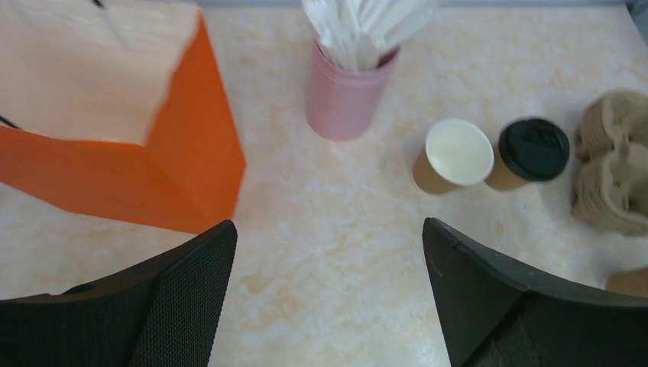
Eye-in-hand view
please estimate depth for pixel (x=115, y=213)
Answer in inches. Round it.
The camera is 15 inches from pixel (x=115, y=213).
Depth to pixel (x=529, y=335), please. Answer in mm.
Approximately 69 millimeters.
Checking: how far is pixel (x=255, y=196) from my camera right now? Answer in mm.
456 millimeters, roughly.
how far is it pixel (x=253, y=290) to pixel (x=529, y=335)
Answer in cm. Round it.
About 39 centimeters, straight-line.
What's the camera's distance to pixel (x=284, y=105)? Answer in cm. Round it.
That's 51 centimeters.
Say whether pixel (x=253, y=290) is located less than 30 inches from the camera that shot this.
yes
